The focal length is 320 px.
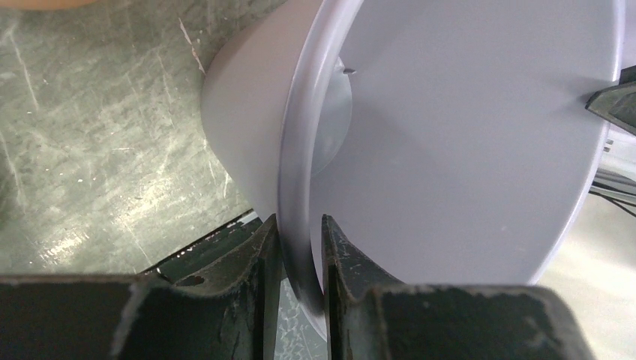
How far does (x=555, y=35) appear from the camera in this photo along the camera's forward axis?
0.662ft

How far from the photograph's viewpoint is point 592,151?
0.736 feet

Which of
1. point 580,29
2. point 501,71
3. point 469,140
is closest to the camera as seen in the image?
point 580,29

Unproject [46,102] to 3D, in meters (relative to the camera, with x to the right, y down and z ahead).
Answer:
(-0.231, -0.068, 0.274)

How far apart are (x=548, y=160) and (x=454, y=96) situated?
0.082 metres

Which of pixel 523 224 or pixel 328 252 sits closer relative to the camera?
pixel 328 252

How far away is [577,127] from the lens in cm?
22.3

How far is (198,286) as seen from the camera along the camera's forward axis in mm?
69

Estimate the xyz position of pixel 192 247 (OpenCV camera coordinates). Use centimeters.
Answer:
(-14.6, 7.6, 37.7)

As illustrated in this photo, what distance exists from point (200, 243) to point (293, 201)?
0.306m

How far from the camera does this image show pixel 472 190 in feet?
0.817

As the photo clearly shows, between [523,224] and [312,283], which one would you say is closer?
[312,283]

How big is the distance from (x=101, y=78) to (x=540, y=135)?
36.5 cm

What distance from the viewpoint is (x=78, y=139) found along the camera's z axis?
293 mm

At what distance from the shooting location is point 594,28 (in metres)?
0.191

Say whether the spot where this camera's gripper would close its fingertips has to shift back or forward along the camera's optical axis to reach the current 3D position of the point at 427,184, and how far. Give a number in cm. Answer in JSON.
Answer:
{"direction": "forward", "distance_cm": 11.0}

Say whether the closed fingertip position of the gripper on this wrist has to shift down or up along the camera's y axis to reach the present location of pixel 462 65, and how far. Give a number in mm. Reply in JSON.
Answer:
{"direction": "up", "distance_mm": 102}

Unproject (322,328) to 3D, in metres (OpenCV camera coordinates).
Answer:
(0.002, 0.059, 0.129)

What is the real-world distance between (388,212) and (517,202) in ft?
0.312

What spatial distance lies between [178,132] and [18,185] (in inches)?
5.53

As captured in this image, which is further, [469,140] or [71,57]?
[71,57]

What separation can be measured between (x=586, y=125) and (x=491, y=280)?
12.6 centimetres

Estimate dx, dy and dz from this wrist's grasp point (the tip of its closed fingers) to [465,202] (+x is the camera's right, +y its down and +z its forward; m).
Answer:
(0.120, -0.001, 0.098)

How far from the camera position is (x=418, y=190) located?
0.258m

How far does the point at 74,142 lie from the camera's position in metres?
0.292

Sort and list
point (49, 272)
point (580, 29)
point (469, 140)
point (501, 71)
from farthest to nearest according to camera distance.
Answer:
point (49, 272) > point (469, 140) > point (501, 71) > point (580, 29)

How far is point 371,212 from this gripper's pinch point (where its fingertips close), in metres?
0.108
